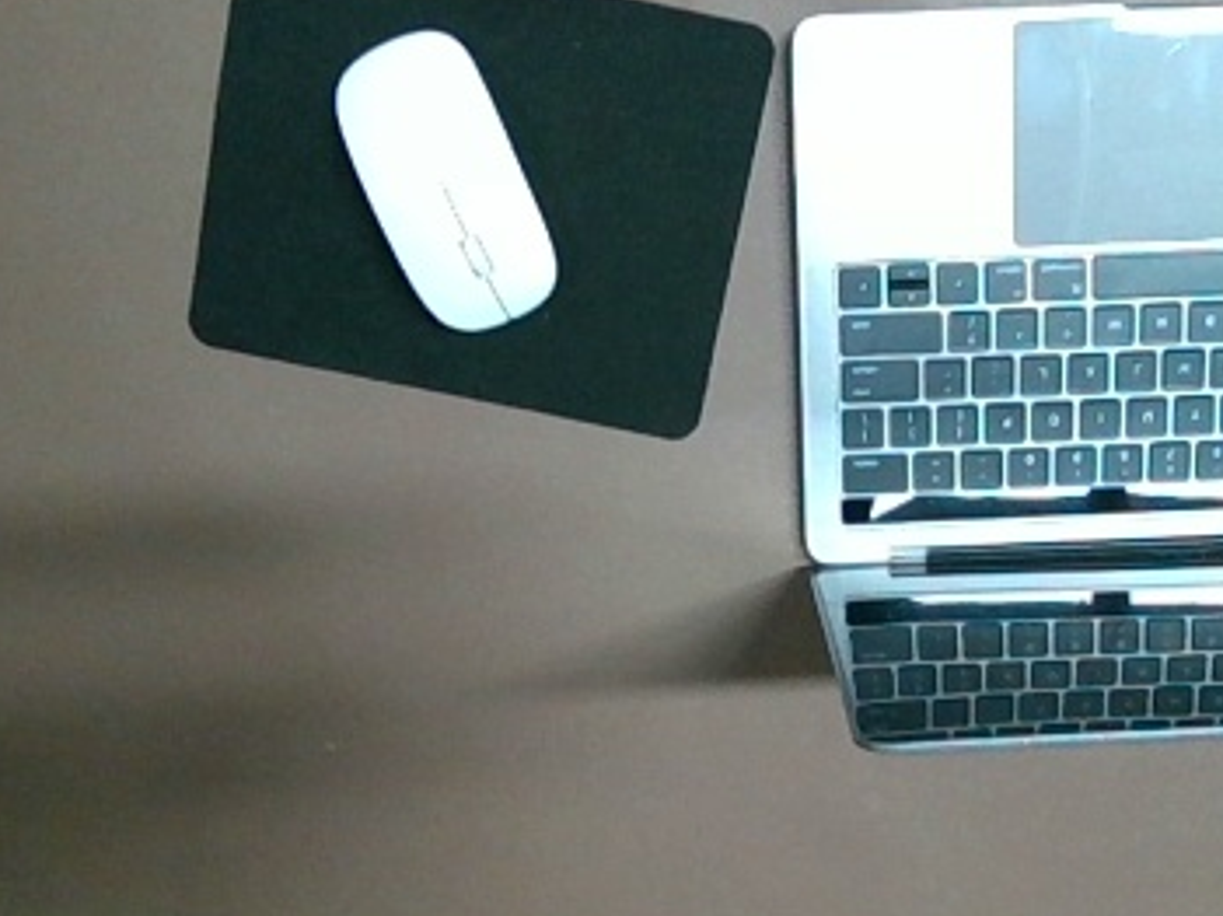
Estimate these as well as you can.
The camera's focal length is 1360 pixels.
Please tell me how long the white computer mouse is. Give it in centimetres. 11.2
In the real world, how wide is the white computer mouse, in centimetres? 5.7
